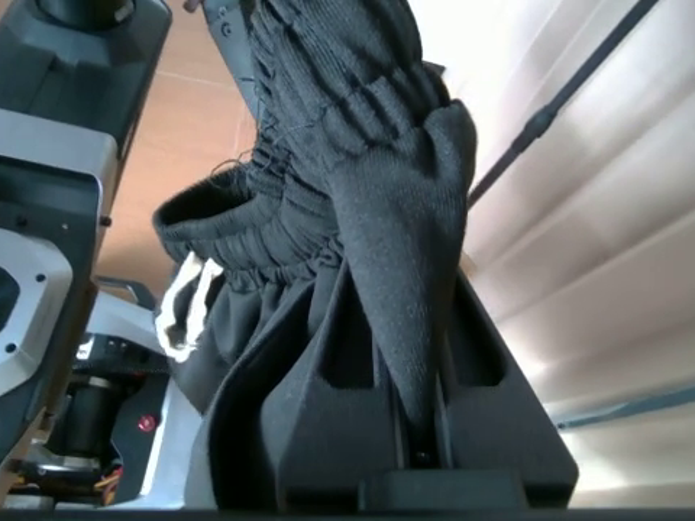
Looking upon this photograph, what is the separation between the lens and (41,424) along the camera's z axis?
419mm

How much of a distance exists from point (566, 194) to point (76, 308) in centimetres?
101.1

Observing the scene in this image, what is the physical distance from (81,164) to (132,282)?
0.67m

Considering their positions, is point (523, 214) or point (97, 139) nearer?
point (97, 139)

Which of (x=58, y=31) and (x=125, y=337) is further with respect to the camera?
(x=125, y=337)

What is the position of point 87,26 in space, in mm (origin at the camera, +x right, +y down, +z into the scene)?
(-266, -240, 475)

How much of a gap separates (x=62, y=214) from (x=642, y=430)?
2.852ft

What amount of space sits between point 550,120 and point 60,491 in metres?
1.19

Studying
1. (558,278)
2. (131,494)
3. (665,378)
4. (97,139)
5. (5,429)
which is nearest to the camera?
(5,429)

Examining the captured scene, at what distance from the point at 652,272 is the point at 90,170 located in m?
0.89

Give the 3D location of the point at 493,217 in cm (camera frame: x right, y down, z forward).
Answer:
(43.6, -12.8, 137.6)

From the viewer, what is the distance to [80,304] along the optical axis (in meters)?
0.45

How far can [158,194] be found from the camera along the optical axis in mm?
1383

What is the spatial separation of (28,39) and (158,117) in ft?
3.60

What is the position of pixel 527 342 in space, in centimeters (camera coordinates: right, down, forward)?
(45.5, 20.7, 115.5)

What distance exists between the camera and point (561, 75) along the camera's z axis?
44.18 inches

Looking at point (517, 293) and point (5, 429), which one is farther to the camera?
point (517, 293)

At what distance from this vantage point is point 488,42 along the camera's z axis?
1.52 meters

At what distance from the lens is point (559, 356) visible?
1.07 meters

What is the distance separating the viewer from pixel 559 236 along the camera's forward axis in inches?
42.95

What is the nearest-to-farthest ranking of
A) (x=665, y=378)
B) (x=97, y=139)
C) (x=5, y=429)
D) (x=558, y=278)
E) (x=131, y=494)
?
(x=5, y=429) → (x=97, y=139) → (x=665, y=378) → (x=131, y=494) → (x=558, y=278)

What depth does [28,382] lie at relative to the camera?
37.5 cm

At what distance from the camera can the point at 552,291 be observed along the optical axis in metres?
1.10
